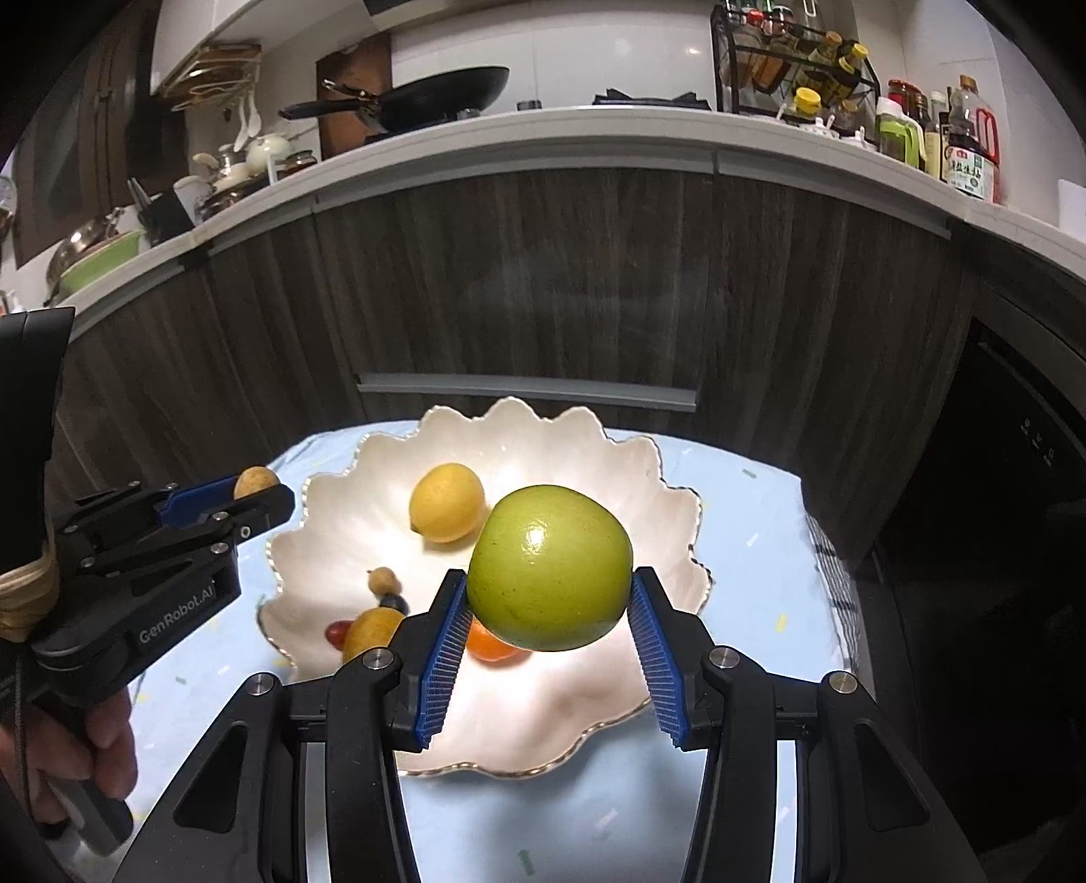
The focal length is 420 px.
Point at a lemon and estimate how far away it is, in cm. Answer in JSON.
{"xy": [446, 507], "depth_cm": 28.5}
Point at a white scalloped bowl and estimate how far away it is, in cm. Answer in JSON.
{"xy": [518, 718], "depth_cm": 20.6}
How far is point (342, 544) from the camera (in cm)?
28.9
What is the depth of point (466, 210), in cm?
47.1
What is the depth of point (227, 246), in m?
0.551
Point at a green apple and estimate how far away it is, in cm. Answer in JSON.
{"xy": [552, 559], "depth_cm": 9.7}
